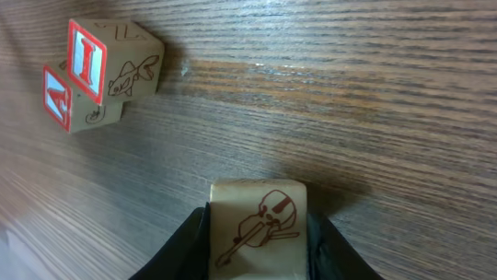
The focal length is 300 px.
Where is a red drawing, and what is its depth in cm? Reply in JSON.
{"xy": [120, 86], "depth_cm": 13.5}
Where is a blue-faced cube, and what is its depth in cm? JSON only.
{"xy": [71, 108], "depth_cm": 15.0}
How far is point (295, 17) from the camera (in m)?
0.105
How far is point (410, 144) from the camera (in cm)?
9.4
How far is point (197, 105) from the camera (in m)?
0.142
